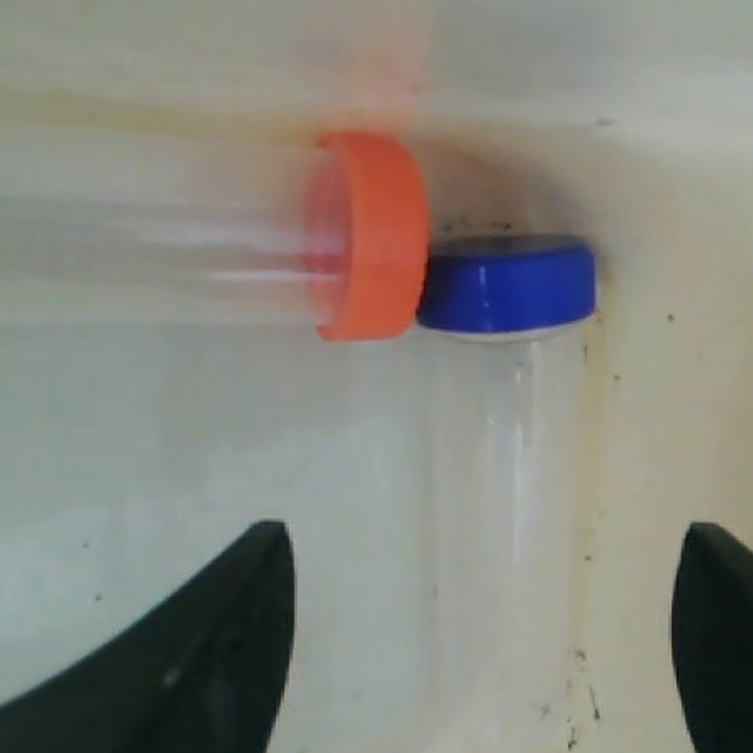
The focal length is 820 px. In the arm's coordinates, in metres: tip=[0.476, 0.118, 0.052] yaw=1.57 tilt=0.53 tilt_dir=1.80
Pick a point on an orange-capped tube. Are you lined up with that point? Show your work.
Orange-capped tube: at (366, 231)
Where the gripper would land: (358, 464)
Gap right in the image ≈ -0.005 m
Gap up in the image ≈ 0.049 m
Image right, in the arm's axes = (cos(yaw), sin(yaw)) = (cos(1.57), sin(1.57)) = (0.001, 1.000)
Image up, in the arm's axes = (-sin(yaw), cos(yaw)) = (-1.000, 0.001)
Move = gap right · image right + gap up · image up = -0.005 · (0.001, 1.000) + 0.049 · (-1.000, 0.001) = (-0.049, -0.005) m
Goal = tip + move = (0.476, 0.118) + (-0.049, -0.005) = (0.427, 0.113) m
Length of the move = √((-0.049)² + (-0.005)²) = 0.049 m
Lined up (within 0.02 m)? 0.049 ≥ 0.02, so no
